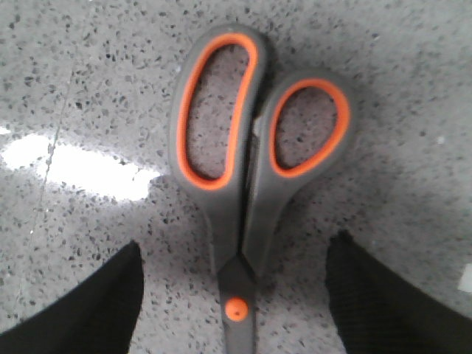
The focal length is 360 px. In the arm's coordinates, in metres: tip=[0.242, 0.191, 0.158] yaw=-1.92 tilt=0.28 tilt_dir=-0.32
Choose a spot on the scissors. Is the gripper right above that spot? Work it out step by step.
Scissors: pixel (221, 214)
Going straight down, the gripper lands at: (240, 233)
Gap right in the image ≈ -0.008 m
Gap up in the image ≈ 0.010 m
Image right, in the arm's axes = (cos(yaw), sin(yaw)) = (cos(-1.92), sin(-1.92)) = (-0.342, -0.940)
Image up, in the arm's axes = (-sin(yaw), cos(yaw)) = (0.940, -0.342)
Move = gap right * image right + gap up * image up = -0.008 * (-0.342, -0.940) + 0.010 * (0.940, -0.342) = (0.012, 0.004) m
Goal = tip + move = (0.242, 0.191) + (0.012, 0.004) = (0.254, 0.195) m
Length of the move = sqrt(0.012^2 + 0.004^2) = 0.013 m
Lined up (within 0.02 m)? 0.013 < 0.02, so yes
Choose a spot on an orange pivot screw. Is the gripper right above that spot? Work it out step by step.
Orange pivot screw: pixel (236, 309)
Going straight down, the gripper lands at: (240, 233)
Gap right in the image ≈ -0.003 m
Gap up in the image ≈ -0.033 m
Image right, in the arm's axes = (cos(yaw), sin(yaw)) = (cos(-1.92), sin(-1.92)) = (-0.342, -0.940)
Image up, in the arm's axes = (-sin(yaw), cos(yaw)) = (0.940, -0.342)
Move = gap right * image right + gap up * image up = -0.003 * (-0.342, -0.940) + (-0.033) * (0.940, -0.342) = (-0.030, 0.014) m
Goal = tip + move = (0.242, 0.191) + (-0.030, 0.014) = (0.212, 0.205) m
Length of the move = sqrt((-0.030)^2 + 0.014^2) = 0.033 m
Lined up (within 0.02 m)? 0.033 >= 0.02, so no
